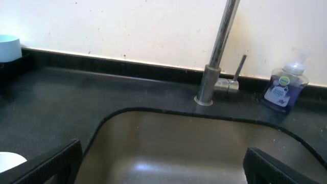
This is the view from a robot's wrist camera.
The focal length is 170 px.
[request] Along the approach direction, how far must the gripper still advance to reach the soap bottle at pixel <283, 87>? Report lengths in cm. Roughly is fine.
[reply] 30 cm
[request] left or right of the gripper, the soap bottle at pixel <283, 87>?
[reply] Right
